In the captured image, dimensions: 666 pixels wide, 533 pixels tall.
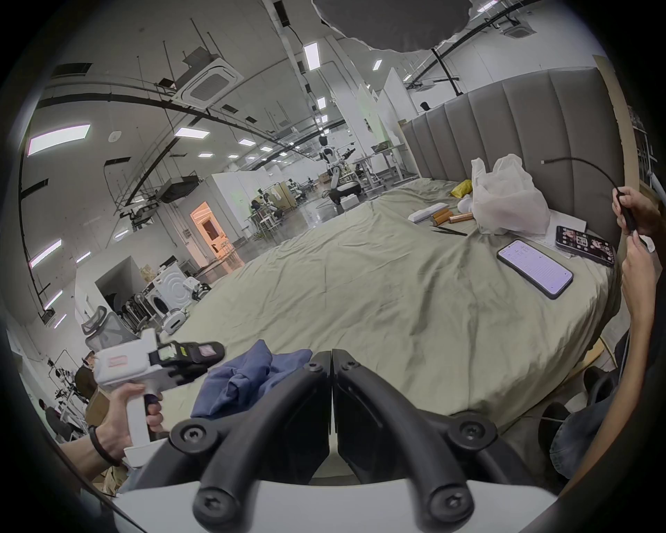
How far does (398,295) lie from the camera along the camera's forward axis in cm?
37.0

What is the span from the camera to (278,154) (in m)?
6.237

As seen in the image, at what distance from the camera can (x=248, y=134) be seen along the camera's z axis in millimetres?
5859

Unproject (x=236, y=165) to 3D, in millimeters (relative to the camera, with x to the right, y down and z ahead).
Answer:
(-3811, -4002, 6477)

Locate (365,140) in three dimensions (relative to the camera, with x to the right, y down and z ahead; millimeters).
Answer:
(921, -3629, 4847)

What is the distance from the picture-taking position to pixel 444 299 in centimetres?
30.3

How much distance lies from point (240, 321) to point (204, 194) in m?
7.594

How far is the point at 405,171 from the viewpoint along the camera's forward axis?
3813 mm

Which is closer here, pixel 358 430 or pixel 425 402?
pixel 358 430

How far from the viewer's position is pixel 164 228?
5.720 m

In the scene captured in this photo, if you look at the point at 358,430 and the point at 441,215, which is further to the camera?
the point at 441,215

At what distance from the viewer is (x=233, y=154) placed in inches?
247.48

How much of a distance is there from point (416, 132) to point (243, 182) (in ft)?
24.882

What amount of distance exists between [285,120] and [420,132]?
7480mm

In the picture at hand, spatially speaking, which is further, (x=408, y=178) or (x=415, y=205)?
(x=408, y=178)

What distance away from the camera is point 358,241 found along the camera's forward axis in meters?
0.681

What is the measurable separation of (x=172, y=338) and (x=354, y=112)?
20.626 feet

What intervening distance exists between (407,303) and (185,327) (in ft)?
3.447

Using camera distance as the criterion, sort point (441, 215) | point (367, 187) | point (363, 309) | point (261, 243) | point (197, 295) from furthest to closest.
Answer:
point (261, 243) > point (367, 187) > point (197, 295) > point (441, 215) > point (363, 309)

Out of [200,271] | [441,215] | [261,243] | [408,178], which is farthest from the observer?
[200,271]

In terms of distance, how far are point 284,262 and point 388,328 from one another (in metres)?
0.653

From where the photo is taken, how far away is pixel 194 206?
612.9 cm

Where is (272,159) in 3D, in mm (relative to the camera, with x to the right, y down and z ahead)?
(-2228, -3959, 6335)
